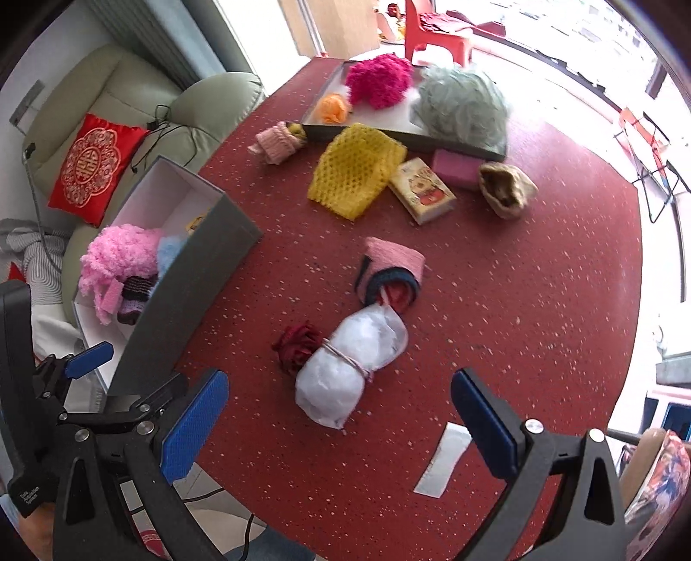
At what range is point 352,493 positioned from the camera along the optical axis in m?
0.23

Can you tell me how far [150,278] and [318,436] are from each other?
326mm

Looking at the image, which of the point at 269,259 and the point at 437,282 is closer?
the point at 437,282

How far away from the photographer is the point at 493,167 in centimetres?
23.5

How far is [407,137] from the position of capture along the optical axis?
294 millimetres

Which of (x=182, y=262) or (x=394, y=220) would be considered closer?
(x=182, y=262)

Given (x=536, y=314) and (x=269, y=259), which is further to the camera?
(x=269, y=259)

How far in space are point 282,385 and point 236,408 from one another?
0.227 feet

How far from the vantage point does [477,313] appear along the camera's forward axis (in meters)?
0.26

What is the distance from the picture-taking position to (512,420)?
6.7 centimetres

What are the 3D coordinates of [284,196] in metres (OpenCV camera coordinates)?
(-0.074, -0.133, 0.341)

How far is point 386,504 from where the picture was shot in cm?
22.2

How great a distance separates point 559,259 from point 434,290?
0.598 ft

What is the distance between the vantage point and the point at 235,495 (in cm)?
25.3

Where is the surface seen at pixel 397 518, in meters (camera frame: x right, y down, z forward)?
(0.066, 0.252, 0.214)

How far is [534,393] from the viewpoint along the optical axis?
220mm

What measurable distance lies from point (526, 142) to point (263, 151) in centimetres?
40.9
